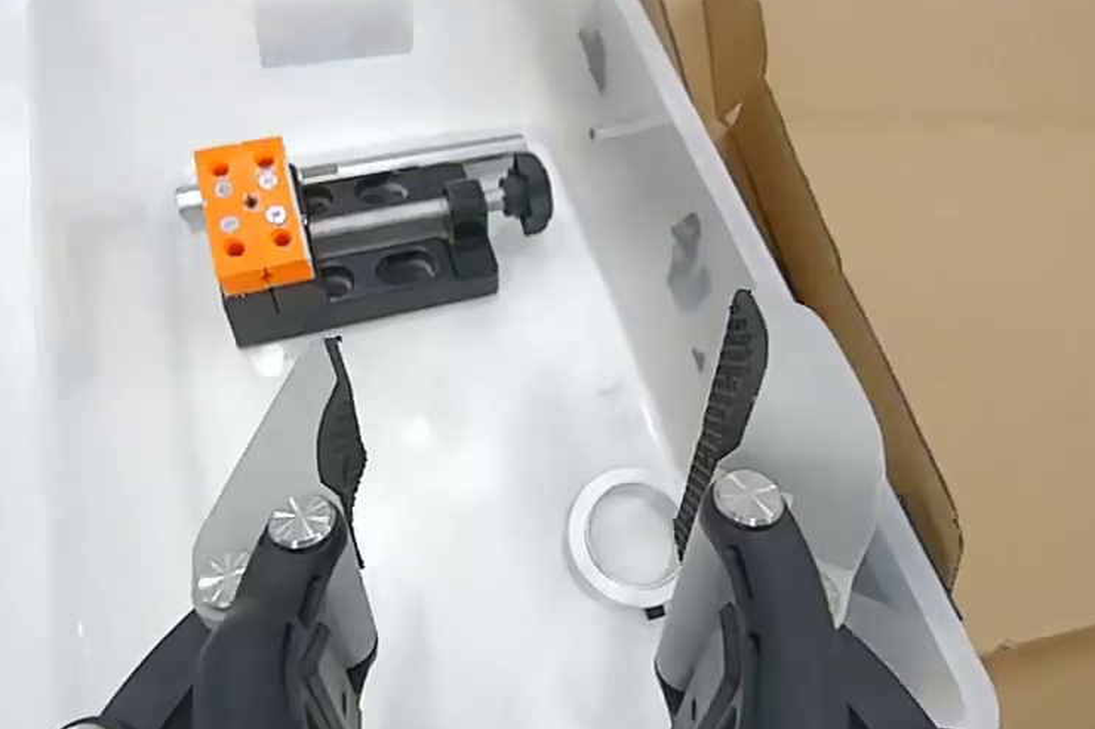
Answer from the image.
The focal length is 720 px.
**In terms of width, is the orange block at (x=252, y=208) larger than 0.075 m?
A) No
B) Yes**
A

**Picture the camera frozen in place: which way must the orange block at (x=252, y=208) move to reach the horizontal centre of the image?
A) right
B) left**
A

